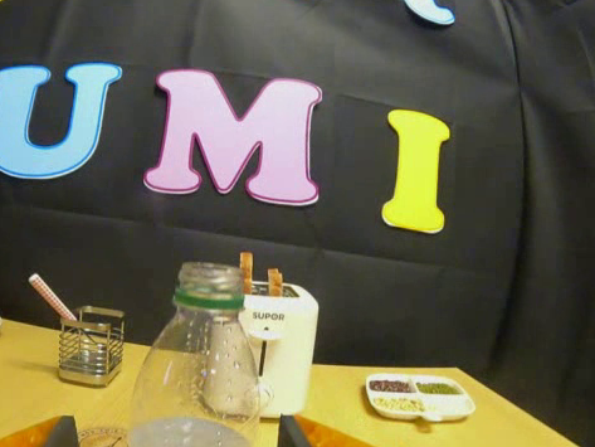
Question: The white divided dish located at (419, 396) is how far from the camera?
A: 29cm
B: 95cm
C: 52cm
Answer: C

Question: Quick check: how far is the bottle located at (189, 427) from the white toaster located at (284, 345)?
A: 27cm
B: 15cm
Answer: A

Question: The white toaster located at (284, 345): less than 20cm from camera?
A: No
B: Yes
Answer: A

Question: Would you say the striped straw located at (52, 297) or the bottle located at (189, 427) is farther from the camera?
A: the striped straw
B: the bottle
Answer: A

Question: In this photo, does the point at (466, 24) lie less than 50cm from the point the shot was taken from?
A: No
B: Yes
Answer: A

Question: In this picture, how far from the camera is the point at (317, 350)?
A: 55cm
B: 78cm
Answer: B

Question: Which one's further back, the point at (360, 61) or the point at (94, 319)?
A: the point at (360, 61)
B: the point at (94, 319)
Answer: A

